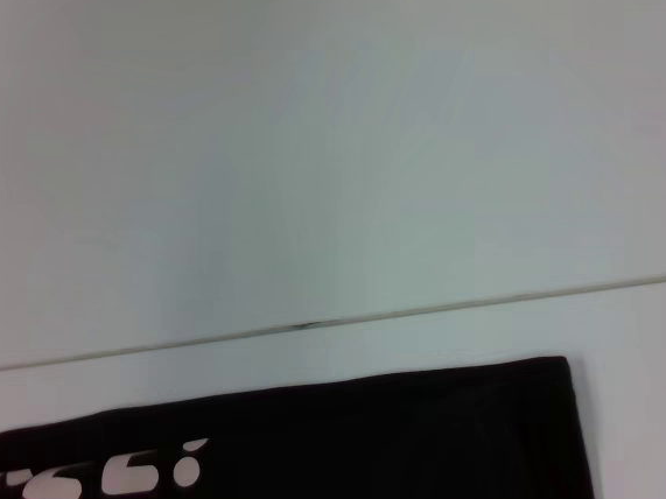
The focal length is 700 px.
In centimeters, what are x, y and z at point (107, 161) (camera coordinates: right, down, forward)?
(-17.1, -6.7, 54.1)

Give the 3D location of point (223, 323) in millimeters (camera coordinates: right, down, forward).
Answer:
(-64, 43, 410)

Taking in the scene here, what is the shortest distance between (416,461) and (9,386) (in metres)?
0.270

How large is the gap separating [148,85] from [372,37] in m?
0.193

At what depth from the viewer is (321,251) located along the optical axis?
0.414 metres

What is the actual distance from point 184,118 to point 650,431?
15.13 inches

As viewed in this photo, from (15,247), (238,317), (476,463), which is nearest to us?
(476,463)

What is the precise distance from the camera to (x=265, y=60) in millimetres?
541

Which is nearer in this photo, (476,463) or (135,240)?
(476,463)

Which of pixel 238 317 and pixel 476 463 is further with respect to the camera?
pixel 238 317

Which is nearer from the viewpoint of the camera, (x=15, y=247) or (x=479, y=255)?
(x=479, y=255)

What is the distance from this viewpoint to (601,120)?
39.5 cm

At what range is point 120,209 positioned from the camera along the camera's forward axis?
503 millimetres

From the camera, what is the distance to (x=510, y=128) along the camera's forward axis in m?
0.414

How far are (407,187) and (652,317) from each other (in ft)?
0.505

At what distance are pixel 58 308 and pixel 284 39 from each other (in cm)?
26.0

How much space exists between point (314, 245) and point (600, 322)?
165mm

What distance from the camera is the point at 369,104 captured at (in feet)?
1.546

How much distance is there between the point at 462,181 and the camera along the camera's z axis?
1.330 feet

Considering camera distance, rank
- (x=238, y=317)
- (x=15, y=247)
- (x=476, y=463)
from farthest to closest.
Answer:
(x=15, y=247) > (x=238, y=317) > (x=476, y=463)

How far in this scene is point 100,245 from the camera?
48.9cm

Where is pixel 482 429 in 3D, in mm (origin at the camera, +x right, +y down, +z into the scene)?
(67, 81, 320)

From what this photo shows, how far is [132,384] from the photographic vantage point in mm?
409
